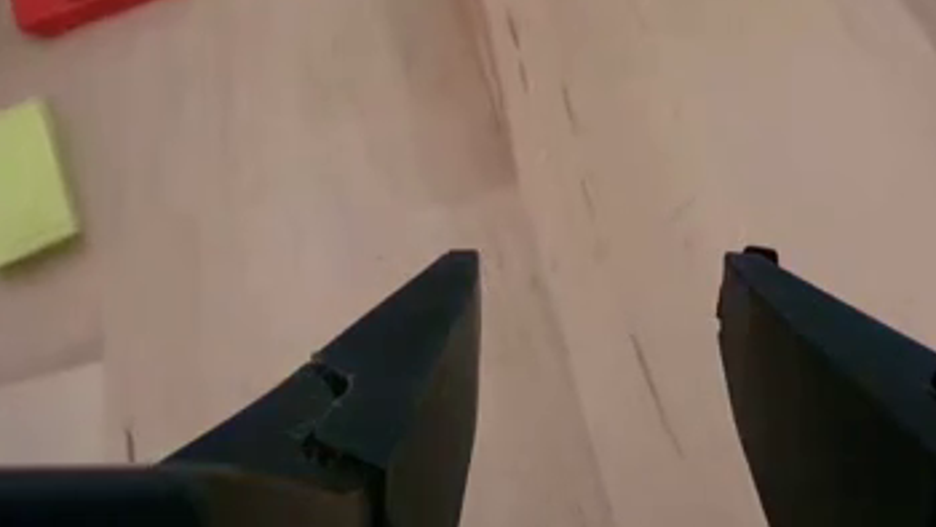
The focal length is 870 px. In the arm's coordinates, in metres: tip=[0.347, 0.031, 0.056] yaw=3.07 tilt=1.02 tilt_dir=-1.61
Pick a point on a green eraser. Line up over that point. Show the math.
Green eraser: at (9, 153)
Where the gripper would land: (603, 456)
Offset right in the picture: about -0.135 m
Offset up in the picture: about 0.068 m
Picture right, in the arm's axes = (cos(yaw), sin(yaw)) = (cos(3.07), sin(3.07)) = (-0.997, 0.072)
Picture up, in the arm's axes = (-sin(yaw), cos(yaw)) = (-0.072, -0.997)
Move = offset right * picture right + offset up * picture up = -0.135 * (-0.997, 0.072) + 0.068 * (-0.072, -0.997) = (0.130, -0.078) m
New position = tip + move = (0.347, 0.031) + (0.130, -0.078) = (0.477, -0.047) m
Length of the move = sqrt(0.130^2 + (-0.078)^2) = 0.152 m
Lined up to begin with (within 0.02 m)? 0.152 >= 0.02, so no
